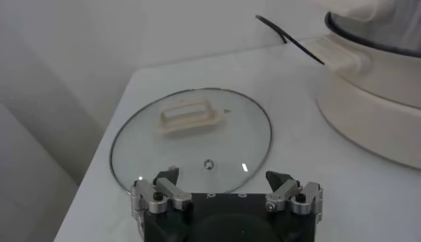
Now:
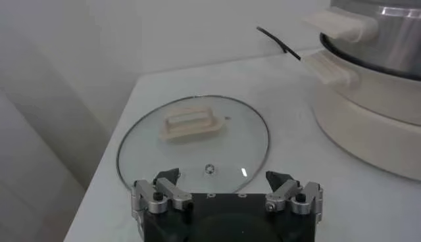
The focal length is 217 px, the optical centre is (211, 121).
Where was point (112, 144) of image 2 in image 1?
[105, 140]
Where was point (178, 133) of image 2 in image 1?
[174, 127]
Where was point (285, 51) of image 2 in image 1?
[285, 41]
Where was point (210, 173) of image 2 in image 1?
[209, 169]
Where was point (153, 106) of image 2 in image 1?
[149, 101]
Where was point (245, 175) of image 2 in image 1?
[246, 170]
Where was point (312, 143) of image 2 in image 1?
[317, 135]
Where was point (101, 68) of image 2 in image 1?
[94, 62]
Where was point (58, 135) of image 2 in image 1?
[52, 133]
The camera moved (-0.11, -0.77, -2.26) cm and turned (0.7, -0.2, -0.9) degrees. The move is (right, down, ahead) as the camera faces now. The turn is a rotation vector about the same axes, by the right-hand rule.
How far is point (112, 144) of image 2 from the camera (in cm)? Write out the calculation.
Match in image 1: (105, 140)
Lens distortion: small
Corrected for the turn = (105, 140) rotated by (-0.7, 0.2, 0.9) degrees = (106, 141)
Shift in x = 106 - 112 = -6 px, too small to triangulate
Estimated depth: about 42.9 cm
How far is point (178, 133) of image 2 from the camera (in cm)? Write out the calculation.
Match in image 1: (174, 127)
Lens distortion: small
Corrected for the turn = (174, 127) rotated by (-0.7, 0.2, 0.9) degrees = (175, 129)
Shift in y = 129 - 133 = -4 px, too small to triangulate
Estimated depth: about 37.2 cm
